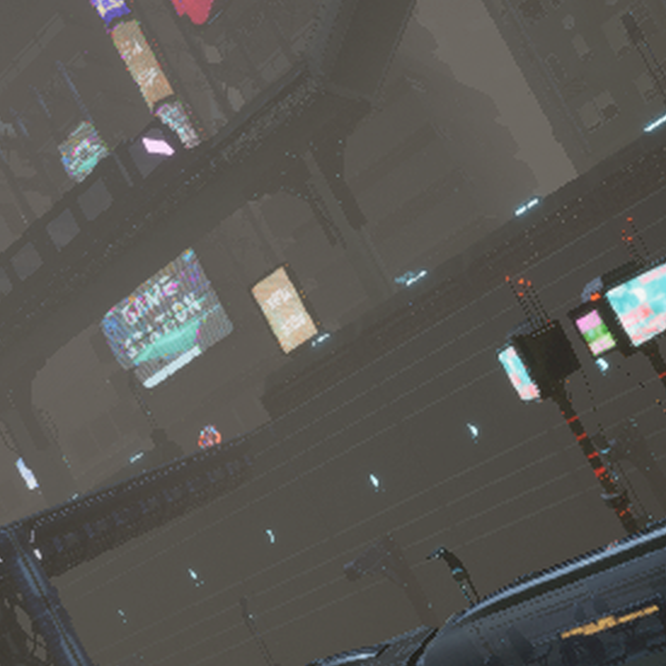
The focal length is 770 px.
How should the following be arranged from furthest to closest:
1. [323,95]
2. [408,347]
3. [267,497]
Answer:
[267,497] > [323,95] > [408,347]

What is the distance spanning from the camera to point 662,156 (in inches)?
1069

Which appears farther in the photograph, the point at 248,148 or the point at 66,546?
the point at 248,148

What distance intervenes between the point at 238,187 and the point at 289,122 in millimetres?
5521

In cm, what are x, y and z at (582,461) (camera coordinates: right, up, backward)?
(998, -515, -2946)

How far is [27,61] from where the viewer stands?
5834 centimetres

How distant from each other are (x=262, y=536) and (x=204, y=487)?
5264 millimetres

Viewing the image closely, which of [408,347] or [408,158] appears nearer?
[408,347]

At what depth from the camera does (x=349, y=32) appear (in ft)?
111

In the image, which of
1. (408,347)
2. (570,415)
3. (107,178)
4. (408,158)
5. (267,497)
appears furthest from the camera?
(408,158)

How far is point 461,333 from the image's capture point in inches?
1247

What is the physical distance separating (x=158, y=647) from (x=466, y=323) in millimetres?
25354

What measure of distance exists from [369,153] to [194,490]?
21.3 meters

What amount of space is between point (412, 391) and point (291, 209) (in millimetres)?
18406

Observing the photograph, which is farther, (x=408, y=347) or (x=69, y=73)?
(x=69, y=73)

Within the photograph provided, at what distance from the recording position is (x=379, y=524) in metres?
34.5

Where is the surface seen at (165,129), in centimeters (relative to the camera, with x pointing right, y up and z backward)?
(-751, 937, -3867)

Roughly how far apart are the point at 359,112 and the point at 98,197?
2594cm

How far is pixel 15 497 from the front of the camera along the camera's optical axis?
7042cm

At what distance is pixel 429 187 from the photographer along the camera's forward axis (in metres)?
44.3

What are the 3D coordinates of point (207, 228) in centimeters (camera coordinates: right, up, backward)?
(-643, 541, -4352)

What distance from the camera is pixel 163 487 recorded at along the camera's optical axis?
32779 millimetres

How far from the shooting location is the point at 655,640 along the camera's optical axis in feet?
40.0
